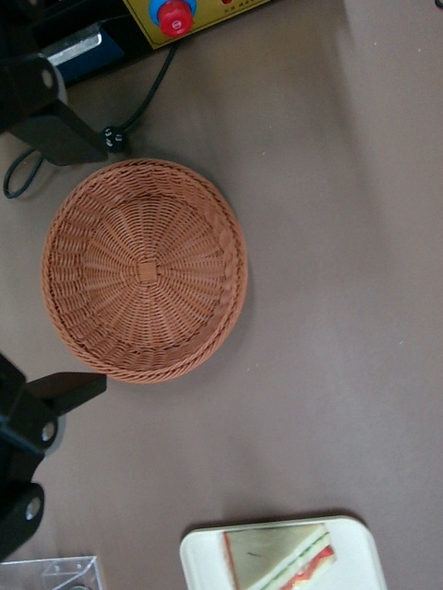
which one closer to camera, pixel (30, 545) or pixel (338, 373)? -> Pixel (338, 373)
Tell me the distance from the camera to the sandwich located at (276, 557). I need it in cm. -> 43.3 cm
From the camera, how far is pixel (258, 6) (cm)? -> 47.6 cm
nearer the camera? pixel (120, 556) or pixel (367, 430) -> Pixel (367, 430)
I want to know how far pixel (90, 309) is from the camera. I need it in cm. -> 52.9 cm
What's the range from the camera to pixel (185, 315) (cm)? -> 49.5 cm
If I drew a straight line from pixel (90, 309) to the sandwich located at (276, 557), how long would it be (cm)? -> 40.7 cm
